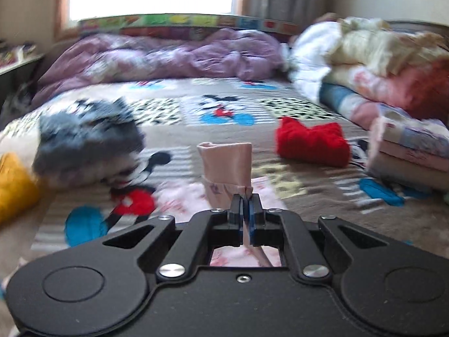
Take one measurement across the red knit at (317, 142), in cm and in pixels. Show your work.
Actual span: about 18.7 cm
Edge pixels: (275, 137), (349, 146)
Span in pixels = sqrt((349 - 275)^2 + (146 - 137)^2) = 75 px
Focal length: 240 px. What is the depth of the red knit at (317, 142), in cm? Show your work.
Distance from the camera = focal length * actual span / span in pixels = 240 * 18.7 / 75 = 59.8 cm
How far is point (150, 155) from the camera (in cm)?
55.2
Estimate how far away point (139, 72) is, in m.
1.276
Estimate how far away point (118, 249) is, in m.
0.065
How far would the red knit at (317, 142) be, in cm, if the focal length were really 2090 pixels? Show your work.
Distance from the camera = focal length * actual span / span in pixels = 2090 * 18.7 / 75 = 521.1 cm
